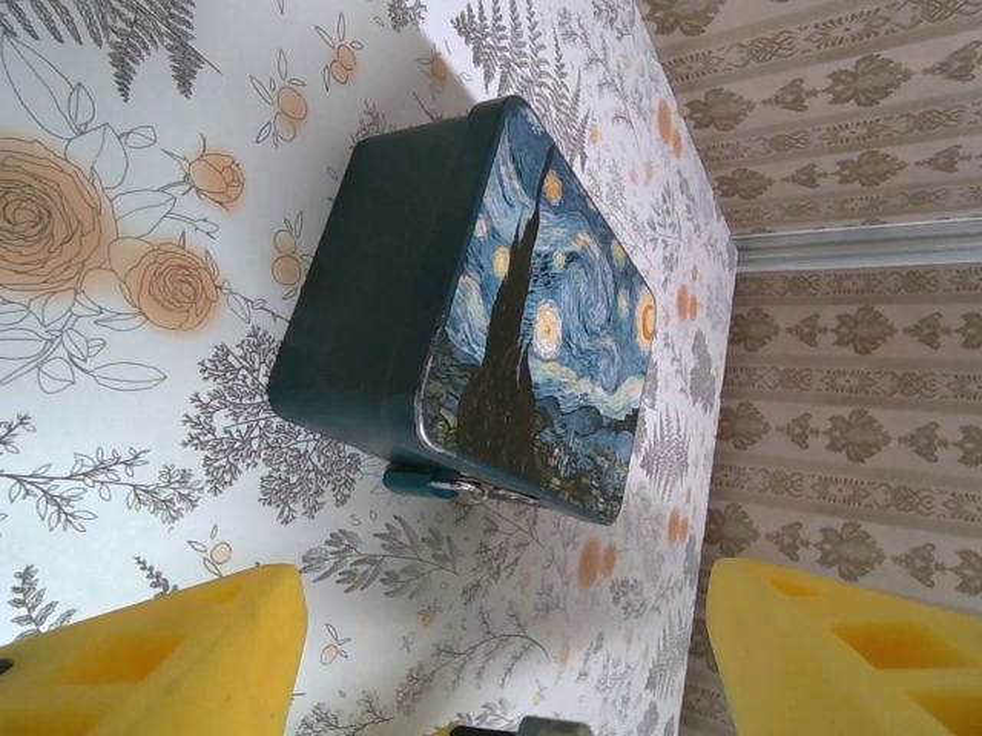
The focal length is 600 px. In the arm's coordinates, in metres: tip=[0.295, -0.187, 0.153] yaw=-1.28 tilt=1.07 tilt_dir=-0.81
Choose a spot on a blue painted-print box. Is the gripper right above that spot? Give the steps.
Blue painted-print box: at (471, 330)
Going straight down, the gripper lands at: (89, 484)
Gap right in the picture ≈ 0.080 m
Gap up in the picture ≈ 0.043 m
Picture right, in the arm's axes = (cos(yaw), sin(yaw)) = (cos(-1.28), sin(-1.28)) = (0.287, -0.958)
Picture up, in the arm's axes = (-sin(yaw), cos(yaw)) = (0.958, 0.287)
Move = gap right · picture right + gap up · picture up = 0.080 · (0.287, -0.958) + 0.043 · (0.958, 0.287) = (0.064, -0.064) m
Target = tip + move = (0.295, -0.187) + (0.064, -0.064) = (0.359, -0.251) m
Distance to move = √(0.064² + (-0.064)²) = 0.091 m
Lined up (within 0.02 m)? 0.091 ≥ 0.02, so no
